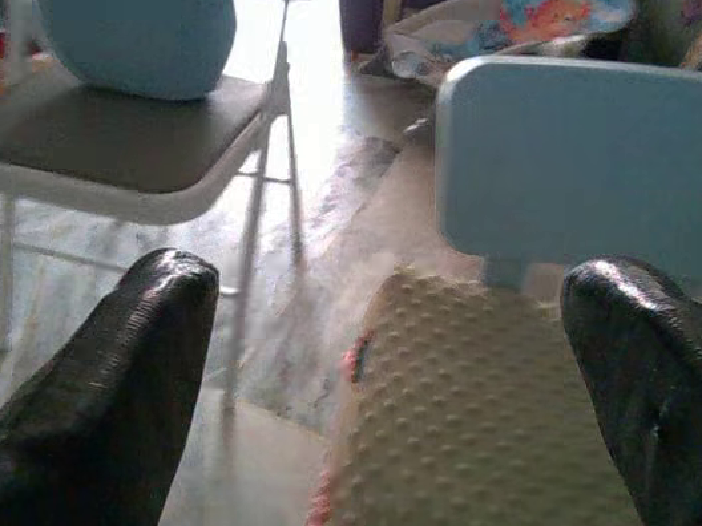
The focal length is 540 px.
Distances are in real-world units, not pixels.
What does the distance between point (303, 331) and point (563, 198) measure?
61.7 centimetres

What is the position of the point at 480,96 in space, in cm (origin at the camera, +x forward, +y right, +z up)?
(44.5, 10.8, 13.8)

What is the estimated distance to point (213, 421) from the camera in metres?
0.872

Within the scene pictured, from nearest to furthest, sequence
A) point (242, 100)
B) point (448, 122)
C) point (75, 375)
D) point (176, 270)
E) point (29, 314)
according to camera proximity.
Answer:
1. point (75, 375)
2. point (176, 270)
3. point (448, 122)
4. point (242, 100)
5. point (29, 314)

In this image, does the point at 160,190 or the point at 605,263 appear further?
the point at 160,190

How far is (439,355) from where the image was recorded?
0.490 m

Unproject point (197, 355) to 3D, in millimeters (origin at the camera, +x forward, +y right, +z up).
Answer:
(93, -26, -16)

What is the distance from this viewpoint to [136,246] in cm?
112.3

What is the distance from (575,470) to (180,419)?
0.424 m

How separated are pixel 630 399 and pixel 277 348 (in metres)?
0.925

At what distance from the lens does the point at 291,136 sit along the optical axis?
91.1 cm

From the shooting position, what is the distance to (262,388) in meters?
0.921

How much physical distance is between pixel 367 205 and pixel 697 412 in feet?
4.013

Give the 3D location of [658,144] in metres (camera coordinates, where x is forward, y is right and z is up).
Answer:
(0.461, 0.265, 0.102)

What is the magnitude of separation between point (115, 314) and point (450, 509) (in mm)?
398

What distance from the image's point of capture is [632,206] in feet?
1.612

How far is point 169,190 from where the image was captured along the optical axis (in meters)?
0.640

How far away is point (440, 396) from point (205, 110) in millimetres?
541

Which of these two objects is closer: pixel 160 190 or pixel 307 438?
pixel 160 190

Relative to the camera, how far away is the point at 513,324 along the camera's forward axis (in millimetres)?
517

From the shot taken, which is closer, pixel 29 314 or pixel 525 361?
pixel 525 361

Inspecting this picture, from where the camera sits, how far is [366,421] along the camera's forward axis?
1.513 feet

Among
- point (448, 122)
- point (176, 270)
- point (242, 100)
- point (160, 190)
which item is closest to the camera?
point (176, 270)
